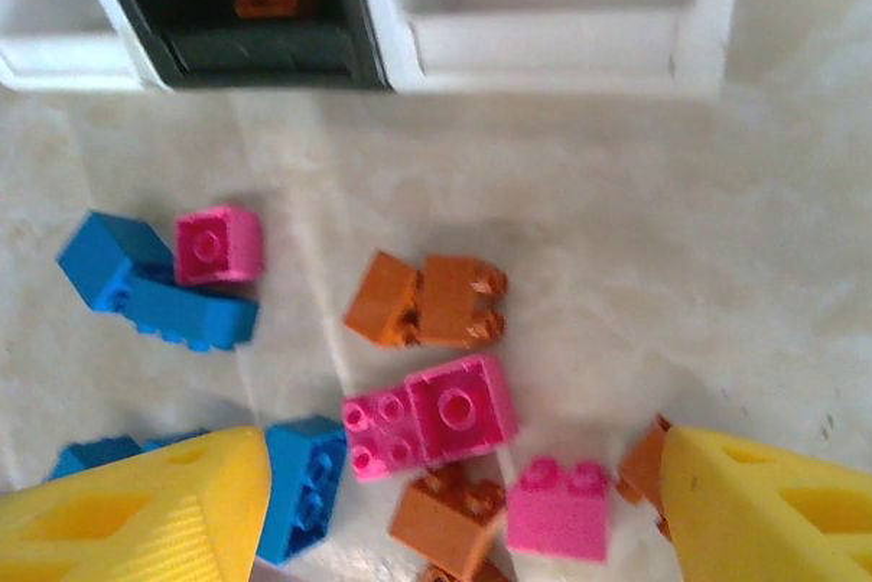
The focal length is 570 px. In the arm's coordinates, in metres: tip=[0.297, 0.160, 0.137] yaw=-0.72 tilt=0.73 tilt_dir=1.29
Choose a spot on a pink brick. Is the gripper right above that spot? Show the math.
Pink brick: pixel (459, 410)
Going straight down, the gripper lands at: (587, 399)
Gap right in the picture ~ -0.043 m
Gap up in the picture ~ -0.003 m
Picture right, in the arm's axes = (cos(yaw), sin(yaw)) = (cos(-0.72), sin(-0.72)) = (0.752, -0.659)
Picture up, in the arm's axes = (-sin(yaw), cos(yaw)) = (0.659, 0.752)
Move = gap right * picture right + gap up * picture up = -0.043 * (0.752, -0.659) + (-0.003) * (0.659, 0.752) = (-0.034, 0.026) m
Target = tip + move = (0.297, 0.160) + (-0.034, 0.026) = (0.263, 0.186) m
Distance to move = sqrt((-0.034)**2 + 0.026**2) = 0.043 m
Lined up (within 0.02 m)? 0.043 >= 0.02, so no
